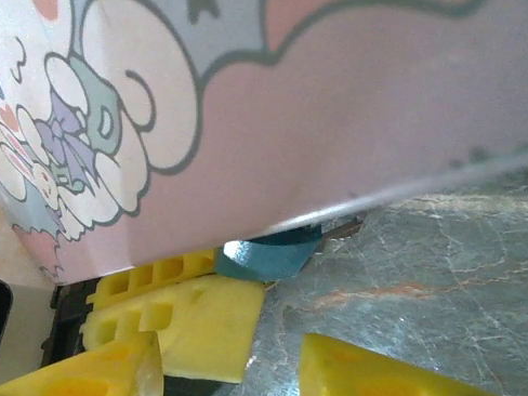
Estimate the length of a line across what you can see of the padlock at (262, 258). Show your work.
Physical span ≈ 3.0 cm
Opposite edges: (215, 269), (317, 247)
Span in the image = sqrt((317 - 215)^2 + (269 - 247)^2) = 104 px
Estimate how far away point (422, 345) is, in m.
0.14
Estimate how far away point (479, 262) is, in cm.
11.1
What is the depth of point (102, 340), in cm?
14.5
